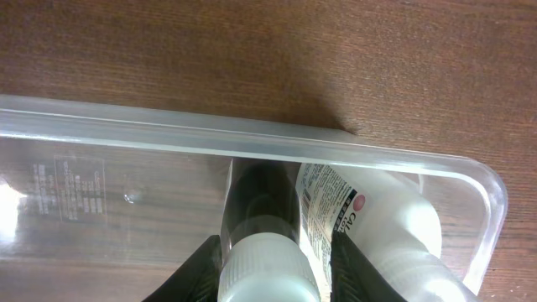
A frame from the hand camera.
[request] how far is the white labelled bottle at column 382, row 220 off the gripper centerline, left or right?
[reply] Lining my fingers up with the white labelled bottle at column 382, row 220 takes a sideways move of 4.0 cm to the right.
